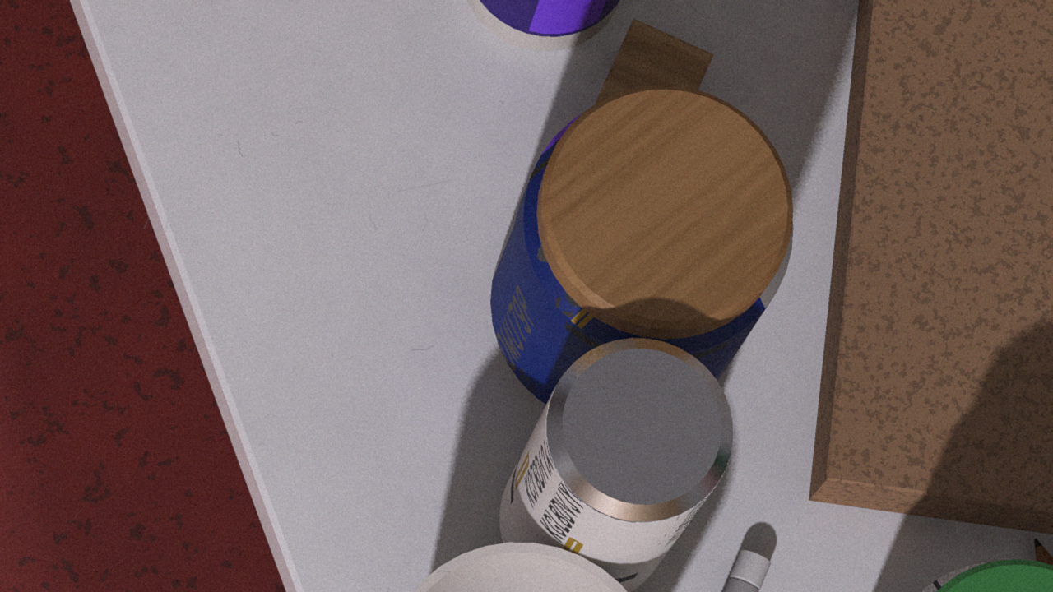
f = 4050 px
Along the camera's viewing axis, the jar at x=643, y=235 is 1.2 m out.
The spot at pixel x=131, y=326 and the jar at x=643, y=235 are 0.8 m apart.
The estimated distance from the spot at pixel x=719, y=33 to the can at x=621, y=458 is 0.2 m.
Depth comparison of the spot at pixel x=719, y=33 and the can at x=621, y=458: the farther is the spot at pixel x=719, y=33.
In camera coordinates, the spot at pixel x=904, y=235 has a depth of 1.3 m.
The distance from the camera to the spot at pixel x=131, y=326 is 1.9 m.
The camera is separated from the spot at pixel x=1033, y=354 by 1.3 m.
